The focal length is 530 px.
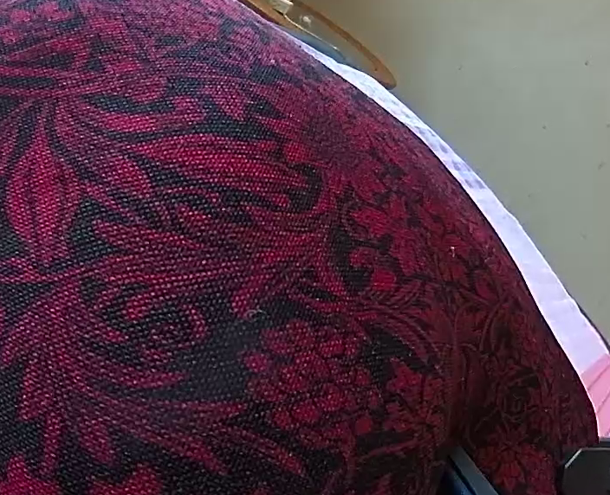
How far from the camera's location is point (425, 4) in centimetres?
150.1

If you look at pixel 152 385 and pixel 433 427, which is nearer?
pixel 152 385

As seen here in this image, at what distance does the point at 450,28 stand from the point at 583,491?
5.176 feet

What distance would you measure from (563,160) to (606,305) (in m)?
0.414

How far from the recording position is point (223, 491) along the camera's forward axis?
62 mm

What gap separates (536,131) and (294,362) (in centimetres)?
152.2

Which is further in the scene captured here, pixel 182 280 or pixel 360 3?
pixel 360 3

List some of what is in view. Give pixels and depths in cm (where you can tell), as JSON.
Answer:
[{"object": "cloth", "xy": [175, 232], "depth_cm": 7.1}, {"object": "round side table", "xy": [304, 25]}]

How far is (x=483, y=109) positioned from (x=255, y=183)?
154.3cm

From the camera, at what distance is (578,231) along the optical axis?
4.455ft

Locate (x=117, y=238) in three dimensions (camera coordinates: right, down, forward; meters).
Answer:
(-0.025, -0.001, 0.068)

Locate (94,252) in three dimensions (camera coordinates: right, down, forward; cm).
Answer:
(-2.8, 0.0, 6.7)

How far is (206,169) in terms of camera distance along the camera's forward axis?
2.98 inches

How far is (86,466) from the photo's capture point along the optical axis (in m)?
0.058

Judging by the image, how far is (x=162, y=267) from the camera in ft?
0.226

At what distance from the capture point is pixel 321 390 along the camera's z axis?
7.2cm

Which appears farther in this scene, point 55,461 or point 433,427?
point 433,427

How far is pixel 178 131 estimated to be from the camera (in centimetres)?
7.7
